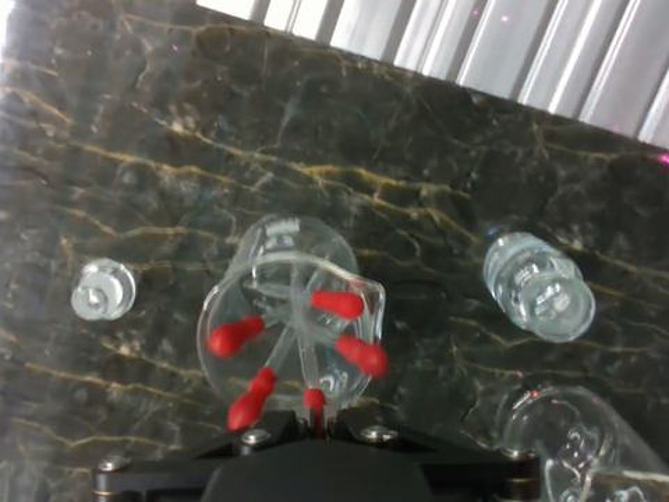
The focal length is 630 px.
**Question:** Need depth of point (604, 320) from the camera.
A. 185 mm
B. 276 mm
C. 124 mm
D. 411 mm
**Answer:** D

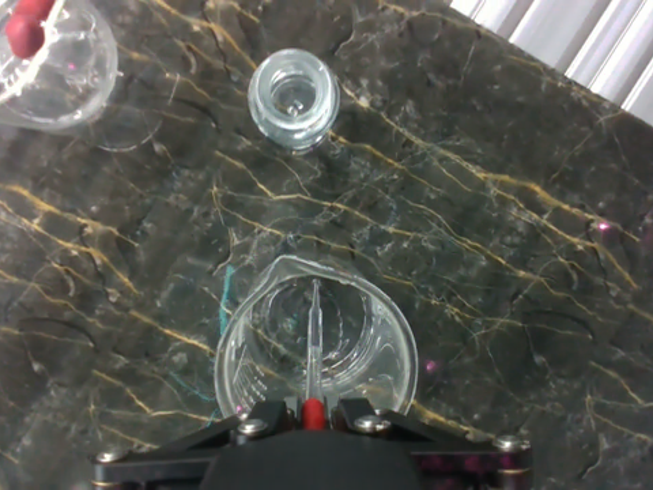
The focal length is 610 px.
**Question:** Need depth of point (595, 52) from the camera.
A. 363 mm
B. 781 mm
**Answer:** A

